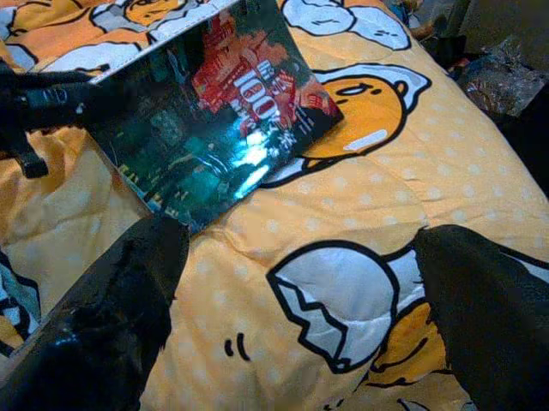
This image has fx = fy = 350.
**Question:** How much deeper does point <475, 120> sit in the image than point <239, 73>? In m, please.
**Answer:** 0.050

**Question:** Find the depth of the book at <215, 112>. In m, please.
**Answer:** 0.295

**Question:** Let me know the depth of point <377, 263>. In m, please.
**Answer:** 0.268

**Question:** What distance is there between point <239, 73> and the book at <215, 112>? In m, please.
**Answer:** 0.042

**Question:** In three-dimensional space, how far apart are point <361, 250> and point <383, 337>? In m, please.
**Answer:** 0.074

**Question:** Depth to point <195, 247>, please. In m, please.
**Answer:** 0.267

**Question:** Can you tell how far point <361, 250> is from the camera? In m, please.
**Answer:** 0.268

**Question:** Distance of point <475, 120> relative to point <336, 249>? In m, please.
**Answer:** 0.215

